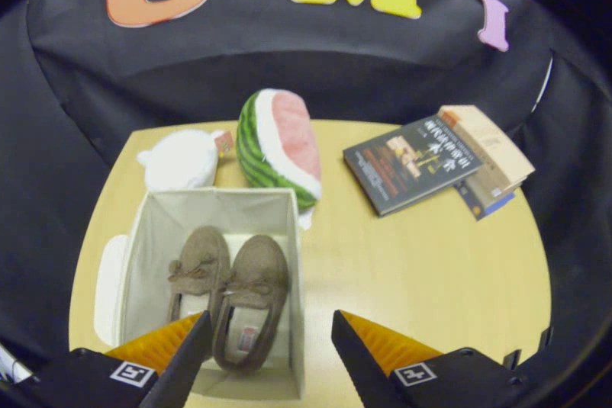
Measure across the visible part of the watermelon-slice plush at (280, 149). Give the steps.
Actual size ≈ 14.0 cm
Endpoints: (238, 160), (315, 141)
Size in pixels = √((315 − 238)² + (160 − 141)²) = 79 px
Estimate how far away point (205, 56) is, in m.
0.50
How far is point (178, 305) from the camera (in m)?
0.32
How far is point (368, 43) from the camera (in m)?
0.47
